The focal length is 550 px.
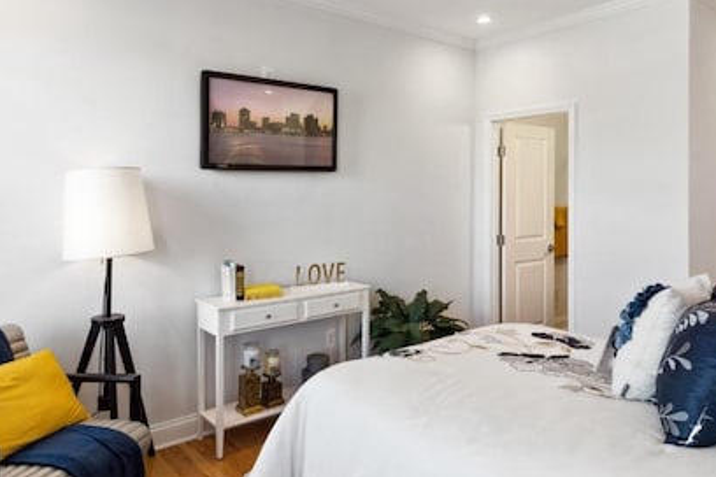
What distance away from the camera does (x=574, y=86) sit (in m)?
3.76

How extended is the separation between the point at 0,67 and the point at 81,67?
34 cm

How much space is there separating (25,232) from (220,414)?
1.31 meters

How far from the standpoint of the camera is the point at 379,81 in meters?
3.88

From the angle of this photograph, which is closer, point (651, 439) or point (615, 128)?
point (651, 439)

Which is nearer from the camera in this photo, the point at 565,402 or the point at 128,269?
the point at 565,402

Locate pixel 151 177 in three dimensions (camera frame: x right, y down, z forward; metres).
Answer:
(-1.10, -0.33, 2.91)

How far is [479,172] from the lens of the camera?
4487 millimetres

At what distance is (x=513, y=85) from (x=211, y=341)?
9.47 ft

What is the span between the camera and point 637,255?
3.47m

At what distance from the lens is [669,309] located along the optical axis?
65.8 inches

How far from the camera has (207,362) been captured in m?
3.23

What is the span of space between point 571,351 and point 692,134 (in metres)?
1.80

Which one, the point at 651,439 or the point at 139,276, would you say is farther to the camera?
the point at 139,276

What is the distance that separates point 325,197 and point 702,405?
2608 mm

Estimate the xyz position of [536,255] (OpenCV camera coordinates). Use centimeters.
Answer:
(158, 14, 485)

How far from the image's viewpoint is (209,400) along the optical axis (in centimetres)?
324

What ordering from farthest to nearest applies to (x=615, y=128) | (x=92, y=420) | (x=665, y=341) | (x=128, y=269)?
(x=615, y=128)
(x=128, y=269)
(x=92, y=420)
(x=665, y=341)

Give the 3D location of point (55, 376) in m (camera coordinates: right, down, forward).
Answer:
(-1.22, 0.55, 2.24)

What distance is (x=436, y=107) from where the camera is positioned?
4.23 meters

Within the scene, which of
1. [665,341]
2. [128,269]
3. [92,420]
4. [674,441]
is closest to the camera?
[674,441]

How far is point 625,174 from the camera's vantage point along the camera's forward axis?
11.5 ft

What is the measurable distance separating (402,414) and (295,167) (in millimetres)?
2142
